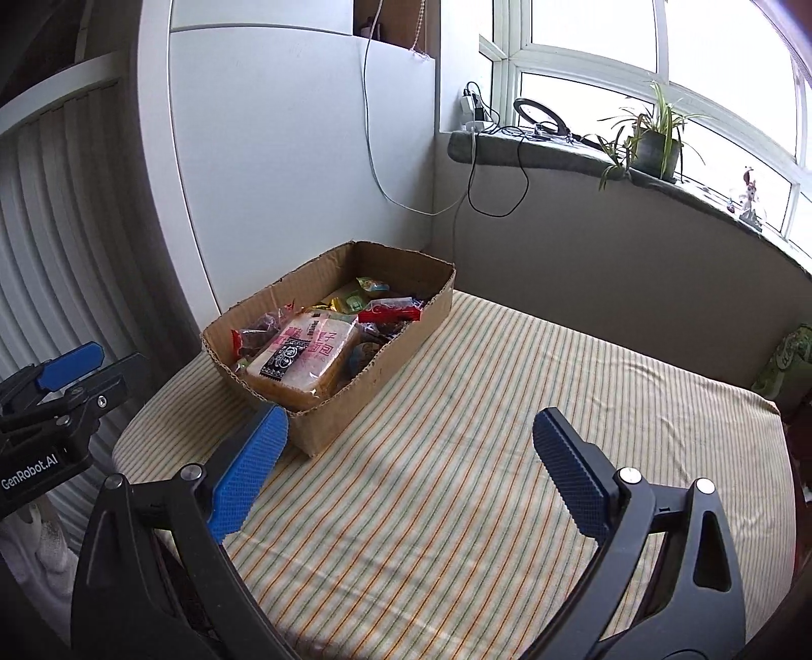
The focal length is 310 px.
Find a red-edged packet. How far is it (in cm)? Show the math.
Location: (387, 310)
Endpoints: (360, 312), (421, 309)
Size in pixels = √((421 − 360)² + (312 − 309)²) = 61 px
Actual size ≈ 5.4 cm
Depth = focal length × actual size / size in pixels = 310 × 5.4 / 61 = 27.4 cm
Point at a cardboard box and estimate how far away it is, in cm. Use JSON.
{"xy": [412, 273], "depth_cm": 40.2}
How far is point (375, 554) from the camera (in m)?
0.17
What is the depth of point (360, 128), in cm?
46.2
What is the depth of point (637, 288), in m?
0.60
